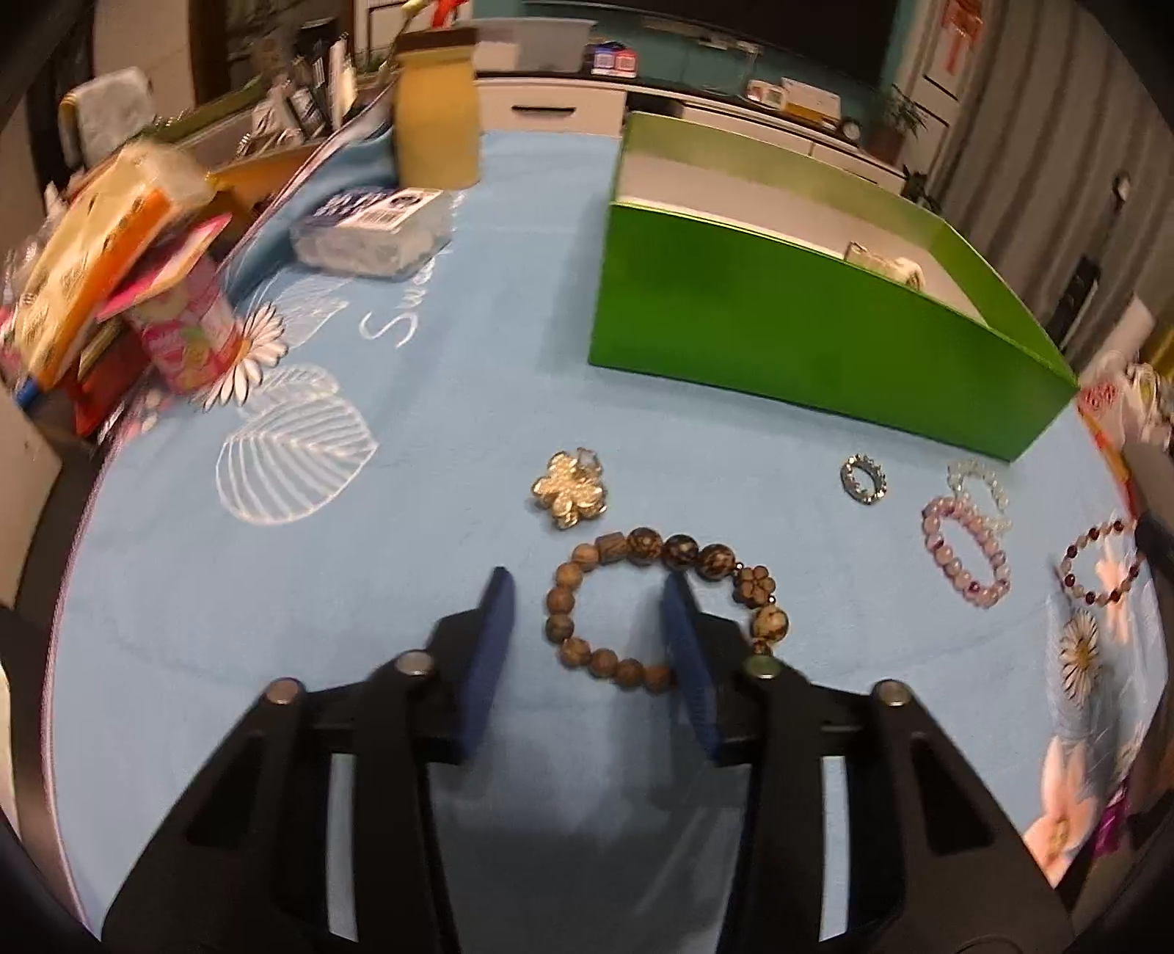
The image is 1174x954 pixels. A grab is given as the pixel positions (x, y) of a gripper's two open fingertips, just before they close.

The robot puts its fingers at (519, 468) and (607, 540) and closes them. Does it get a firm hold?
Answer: Yes

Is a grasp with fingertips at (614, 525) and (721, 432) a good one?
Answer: No

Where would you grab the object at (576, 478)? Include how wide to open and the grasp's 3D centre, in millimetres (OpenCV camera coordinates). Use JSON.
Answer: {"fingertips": [[519, 556], [610, 442]], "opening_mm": 53, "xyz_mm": [-6, 9, 144]}

